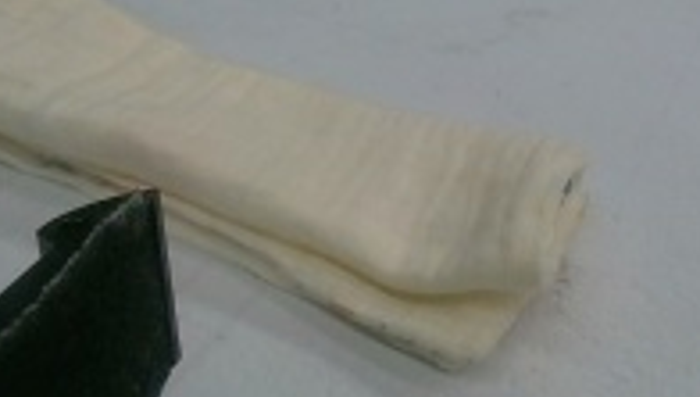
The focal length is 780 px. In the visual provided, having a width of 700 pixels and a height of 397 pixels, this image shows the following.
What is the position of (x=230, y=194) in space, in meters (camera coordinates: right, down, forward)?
(-0.033, -0.001, 0.225)

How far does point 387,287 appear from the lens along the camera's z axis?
0.20 m

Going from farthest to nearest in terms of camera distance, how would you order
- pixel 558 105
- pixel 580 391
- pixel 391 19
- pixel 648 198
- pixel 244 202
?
pixel 391 19, pixel 558 105, pixel 648 198, pixel 244 202, pixel 580 391

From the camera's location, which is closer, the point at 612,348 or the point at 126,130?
the point at 612,348

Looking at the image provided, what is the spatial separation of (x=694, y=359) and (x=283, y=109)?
0.14 m

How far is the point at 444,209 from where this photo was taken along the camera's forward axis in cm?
21.4

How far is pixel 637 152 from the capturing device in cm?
26.2

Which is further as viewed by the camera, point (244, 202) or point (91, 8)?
point (91, 8)

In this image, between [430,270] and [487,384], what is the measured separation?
0.106ft

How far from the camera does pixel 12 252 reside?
235 mm

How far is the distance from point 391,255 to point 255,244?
4.3cm

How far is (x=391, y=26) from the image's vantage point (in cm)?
32.9

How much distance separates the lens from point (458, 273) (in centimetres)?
19.6

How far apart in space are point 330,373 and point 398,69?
0.14m

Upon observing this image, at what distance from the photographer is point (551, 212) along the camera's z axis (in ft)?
0.64

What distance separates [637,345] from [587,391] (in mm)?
22

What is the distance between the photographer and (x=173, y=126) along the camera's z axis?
9.54 inches

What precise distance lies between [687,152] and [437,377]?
0.428 ft

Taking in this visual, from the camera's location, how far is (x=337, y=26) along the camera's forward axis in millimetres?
329

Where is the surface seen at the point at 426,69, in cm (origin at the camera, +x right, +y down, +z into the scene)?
(3.1, -5.0, 30.4)

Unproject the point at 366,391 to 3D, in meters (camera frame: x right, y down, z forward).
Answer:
(0.005, 0.048, 0.195)

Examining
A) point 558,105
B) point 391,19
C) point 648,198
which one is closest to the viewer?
point 648,198

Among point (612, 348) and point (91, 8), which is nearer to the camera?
point (612, 348)
